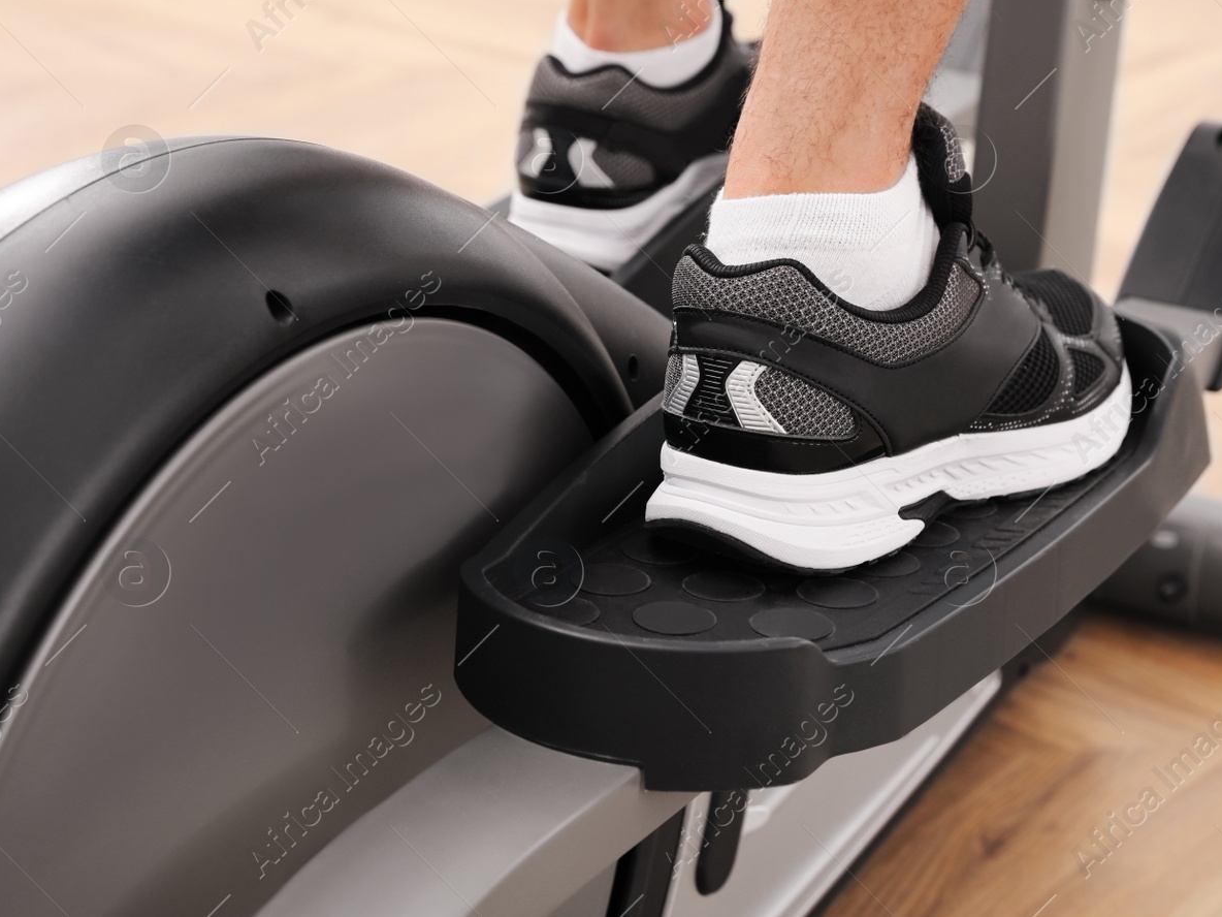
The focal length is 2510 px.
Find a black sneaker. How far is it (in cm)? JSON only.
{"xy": [878, 390], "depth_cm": 117.5}
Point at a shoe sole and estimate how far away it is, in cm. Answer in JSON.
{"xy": [878, 487], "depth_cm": 119.3}
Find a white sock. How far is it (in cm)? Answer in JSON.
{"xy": [837, 239], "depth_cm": 116.1}
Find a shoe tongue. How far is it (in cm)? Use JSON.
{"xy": [941, 167], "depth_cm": 122.5}
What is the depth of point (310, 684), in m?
1.114
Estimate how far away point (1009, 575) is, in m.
1.201
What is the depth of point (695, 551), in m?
1.202
